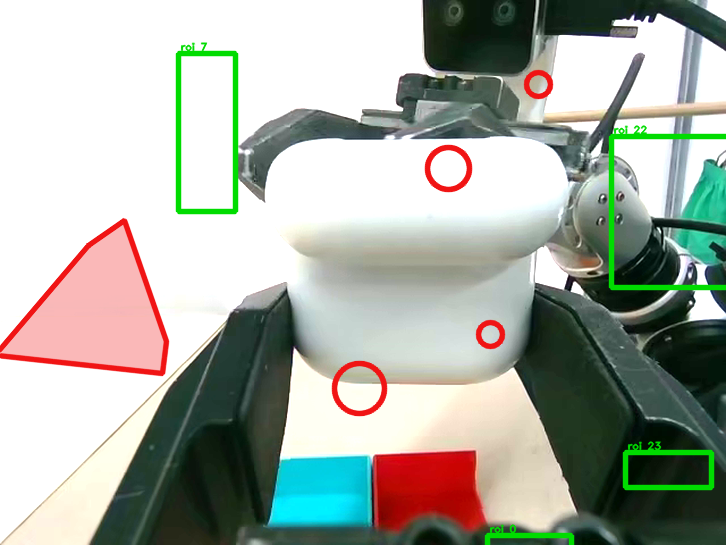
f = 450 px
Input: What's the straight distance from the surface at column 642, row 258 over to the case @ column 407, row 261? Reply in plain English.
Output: As the crow flies, the surface at column 642, row 258 to the case @ column 407, row 261 is 23.4 cm.
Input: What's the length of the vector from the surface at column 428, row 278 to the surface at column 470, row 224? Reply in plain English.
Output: A string stretched from the surface at column 428, row 278 to the surface at column 470, row 224 would measure 1.7 cm.
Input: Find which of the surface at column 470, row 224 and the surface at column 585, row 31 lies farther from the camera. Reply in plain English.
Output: When the surface at column 470, row 224 and the surface at column 585, row 31 are compared by camera distance, the farther is the surface at column 585, row 31.
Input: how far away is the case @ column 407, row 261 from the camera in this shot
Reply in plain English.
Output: Relative to the camera, the case @ column 407, row 261 sits at a depth of 7.9 cm.
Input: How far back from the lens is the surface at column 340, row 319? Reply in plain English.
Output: The distance from the camera to the surface at column 340, row 319 comes out to 8.9 cm.
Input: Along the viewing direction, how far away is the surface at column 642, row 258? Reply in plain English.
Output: The surface at column 642, row 258 is at a depth of 25.5 cm.
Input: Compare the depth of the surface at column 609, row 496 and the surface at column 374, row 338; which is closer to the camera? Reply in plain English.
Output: Between the surface at column 609, row 496 and the surface at column 374, row 338, the one closer to the camera is the surface at column 609, row 496.
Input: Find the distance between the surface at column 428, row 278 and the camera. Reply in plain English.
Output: The surface at column 428, row 278 sits 8.5 cm from the camera.
